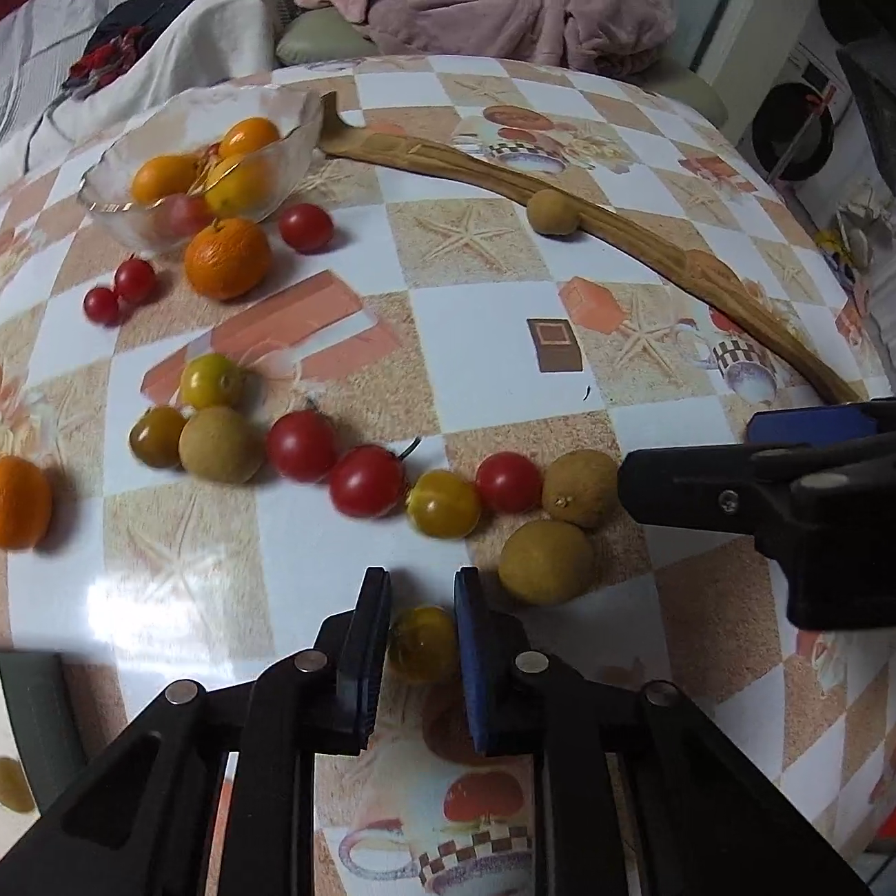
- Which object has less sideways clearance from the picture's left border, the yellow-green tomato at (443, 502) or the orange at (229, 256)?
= the orange
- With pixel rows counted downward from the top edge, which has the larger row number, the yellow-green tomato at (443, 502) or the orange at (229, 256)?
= the yellow-green tomato
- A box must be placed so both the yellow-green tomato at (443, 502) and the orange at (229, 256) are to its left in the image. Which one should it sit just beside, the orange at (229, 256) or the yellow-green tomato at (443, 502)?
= the yellow-green tomato
